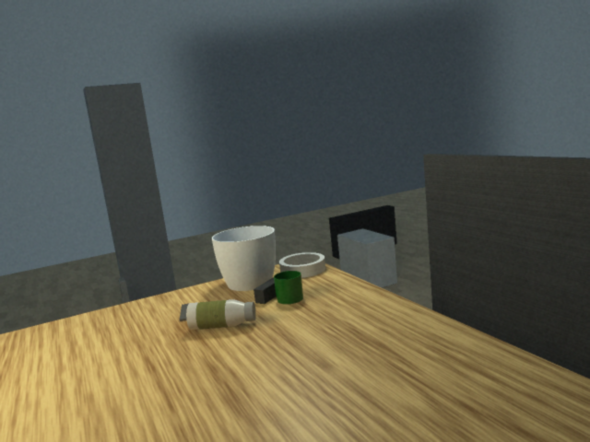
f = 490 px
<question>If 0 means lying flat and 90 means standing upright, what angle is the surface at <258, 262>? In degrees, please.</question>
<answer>~82°</answer>
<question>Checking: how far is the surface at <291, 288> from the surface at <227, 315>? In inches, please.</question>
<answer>~5 inches</answer>
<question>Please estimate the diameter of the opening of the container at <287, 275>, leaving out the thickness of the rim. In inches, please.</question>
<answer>~2 inches</answer>
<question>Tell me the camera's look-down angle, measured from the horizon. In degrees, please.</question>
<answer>~12°</answer>
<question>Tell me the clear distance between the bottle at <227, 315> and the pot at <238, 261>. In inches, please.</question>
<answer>~5 inches</answer>
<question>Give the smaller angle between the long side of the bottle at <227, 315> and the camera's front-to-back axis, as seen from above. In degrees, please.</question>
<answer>~85°</answer>
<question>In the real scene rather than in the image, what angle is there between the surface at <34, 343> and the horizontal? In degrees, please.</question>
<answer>~0°</answer>
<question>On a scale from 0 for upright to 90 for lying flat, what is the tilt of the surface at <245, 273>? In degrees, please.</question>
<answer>~12°</answer>
